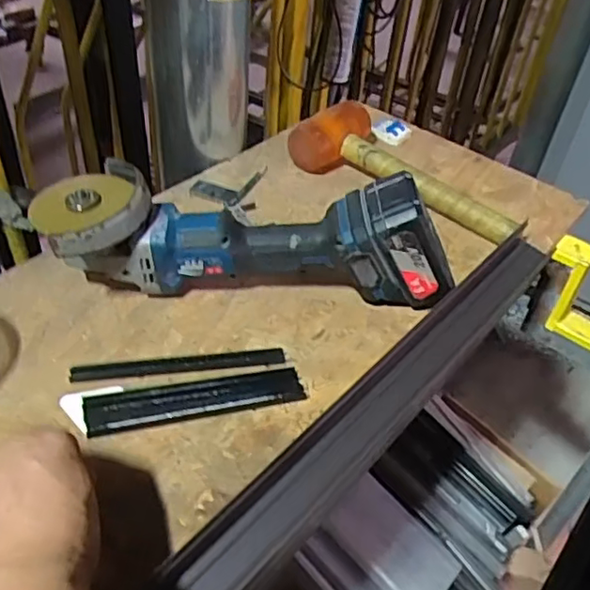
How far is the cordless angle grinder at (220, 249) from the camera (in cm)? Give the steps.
Edges: (47, 238), (446, 257)
True size ~ 37.0 cm
Apparent size = sqrt((446 - 47)**2 + (257 - 238)**2) = 399 px
Focal length ~ 620 px
Distance from the camera = focal length * true size / apparent size = 620 * 37.0 / 399 = 57.5 cm
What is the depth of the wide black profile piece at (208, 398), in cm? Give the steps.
Edges: (83, 418), (299, 380)
True size ~ 17.7 cm
Apparent size = sqrt((299 - 83)**2 + (418 - 380)**2) = 219 px
Distance from the camera = focal length * true size / apparent size = 620 * 17.7 / 219 = 50.1 cm
